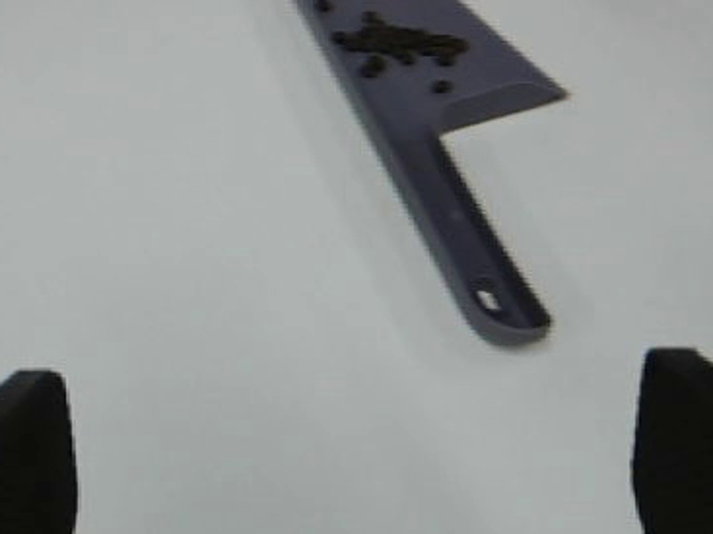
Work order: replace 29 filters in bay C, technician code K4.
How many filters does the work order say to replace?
29 filters

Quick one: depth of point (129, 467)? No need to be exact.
approximately 38 centimeters

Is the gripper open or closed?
The gripper is open.

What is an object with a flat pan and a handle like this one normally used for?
Sweeping up debris

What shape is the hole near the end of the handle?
Oval

